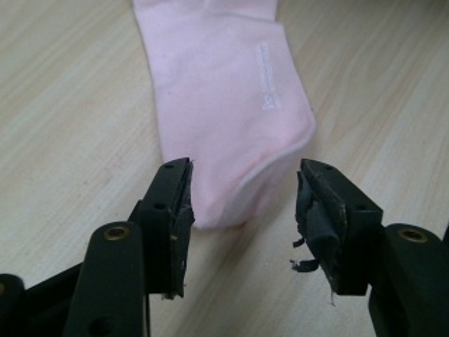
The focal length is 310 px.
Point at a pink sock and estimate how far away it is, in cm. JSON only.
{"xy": [236, 117], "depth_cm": 16.0}
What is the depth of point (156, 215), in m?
0.074
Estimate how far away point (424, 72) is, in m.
0.180
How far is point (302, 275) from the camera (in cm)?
13.4
